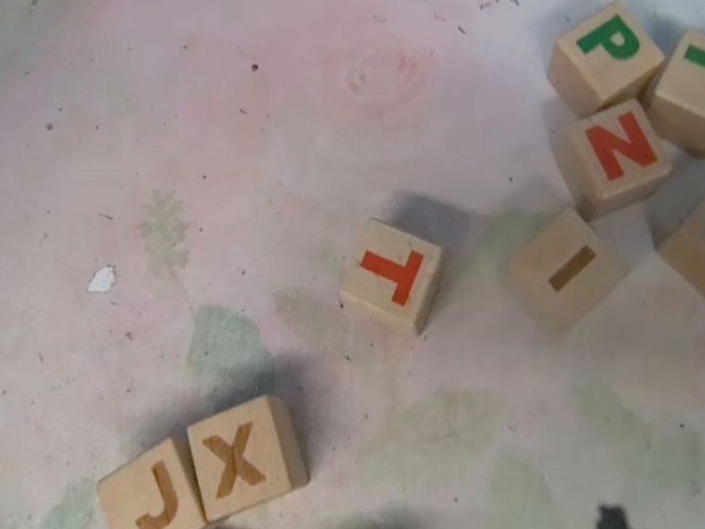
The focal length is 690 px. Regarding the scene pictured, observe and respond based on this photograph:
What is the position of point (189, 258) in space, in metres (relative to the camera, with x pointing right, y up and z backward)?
(-0.067, 0.004, -0.290)

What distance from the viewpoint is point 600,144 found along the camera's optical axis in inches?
9.84

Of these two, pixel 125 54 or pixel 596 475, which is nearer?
pixel 596 475

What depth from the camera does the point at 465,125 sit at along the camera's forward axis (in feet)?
0.944

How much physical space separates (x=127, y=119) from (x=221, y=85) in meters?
0.045

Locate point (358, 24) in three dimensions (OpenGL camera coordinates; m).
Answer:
(0.003, 0.102, -0.303)

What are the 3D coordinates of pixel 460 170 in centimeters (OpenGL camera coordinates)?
(4.5, 3.7, -28.4)

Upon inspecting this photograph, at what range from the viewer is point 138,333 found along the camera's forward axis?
0.287m

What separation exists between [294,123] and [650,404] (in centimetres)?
17.2

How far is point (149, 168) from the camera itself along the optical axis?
0.988 feet

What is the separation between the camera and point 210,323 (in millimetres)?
284

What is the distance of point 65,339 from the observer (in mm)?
290

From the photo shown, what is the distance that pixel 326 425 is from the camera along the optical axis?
0.889ft

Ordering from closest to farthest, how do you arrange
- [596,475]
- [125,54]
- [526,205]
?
[596,475] → [526,205] → [125,54]

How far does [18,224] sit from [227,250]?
9.6cm

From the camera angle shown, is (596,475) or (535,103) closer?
(596,475)

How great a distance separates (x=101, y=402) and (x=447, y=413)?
0.135 m

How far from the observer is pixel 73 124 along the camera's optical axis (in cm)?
31.1

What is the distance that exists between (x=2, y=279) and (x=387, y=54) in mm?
188

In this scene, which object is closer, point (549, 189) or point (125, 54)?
point (549, 189)

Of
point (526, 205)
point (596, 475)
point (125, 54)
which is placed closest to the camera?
point (596, 475)

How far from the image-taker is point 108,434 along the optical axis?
0.280 m

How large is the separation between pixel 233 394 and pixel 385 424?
0.059 metres
